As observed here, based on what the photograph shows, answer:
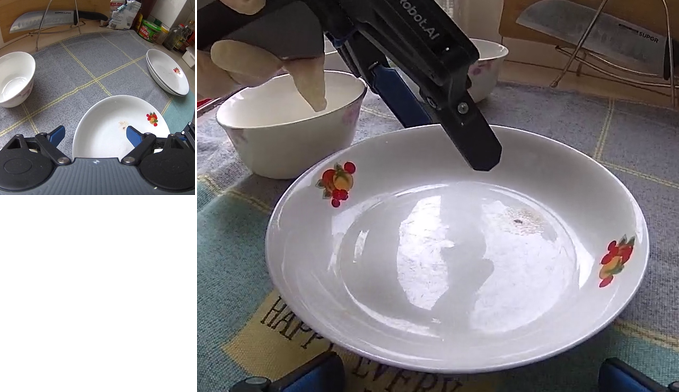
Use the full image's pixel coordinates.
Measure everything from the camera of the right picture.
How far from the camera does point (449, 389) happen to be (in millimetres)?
139

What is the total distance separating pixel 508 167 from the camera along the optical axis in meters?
0.25

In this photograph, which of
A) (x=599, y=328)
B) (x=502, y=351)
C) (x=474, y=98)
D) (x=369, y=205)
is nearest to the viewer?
(x=599, y=328)

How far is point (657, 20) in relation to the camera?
36.8 cm

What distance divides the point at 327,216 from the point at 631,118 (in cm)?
32.1

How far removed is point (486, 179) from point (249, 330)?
0.16m

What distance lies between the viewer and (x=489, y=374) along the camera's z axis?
0.14 metres

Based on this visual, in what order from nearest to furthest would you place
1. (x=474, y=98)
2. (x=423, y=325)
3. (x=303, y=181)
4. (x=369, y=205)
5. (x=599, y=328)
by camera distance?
(x=599, y=328)
(x=423, y=325)
(x=303, y=181)
(x=369, y=205)
(x=474, y=98)

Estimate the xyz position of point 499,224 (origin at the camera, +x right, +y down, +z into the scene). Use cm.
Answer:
(3.4, 1.5, 21.6)

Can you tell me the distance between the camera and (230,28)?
0.17 meters

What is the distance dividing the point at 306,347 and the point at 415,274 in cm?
6.2

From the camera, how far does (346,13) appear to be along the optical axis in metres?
0.18

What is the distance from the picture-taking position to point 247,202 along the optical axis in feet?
0.83

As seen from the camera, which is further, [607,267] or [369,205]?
[369,205]

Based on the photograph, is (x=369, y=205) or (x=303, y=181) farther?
(x=369, y=205)

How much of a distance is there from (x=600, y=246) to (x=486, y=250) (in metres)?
0.06

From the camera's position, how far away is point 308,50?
0.19 m

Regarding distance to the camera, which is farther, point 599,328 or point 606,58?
point 606,58

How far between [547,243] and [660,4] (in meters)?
0.36

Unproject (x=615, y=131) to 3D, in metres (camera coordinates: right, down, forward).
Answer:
(0.164, -0.067, 0.345)

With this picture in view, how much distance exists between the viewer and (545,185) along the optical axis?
9.11 inches

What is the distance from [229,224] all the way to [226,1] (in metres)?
0.14

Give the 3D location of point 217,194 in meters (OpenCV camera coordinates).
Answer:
(-0.169, -0.008, 0.269)
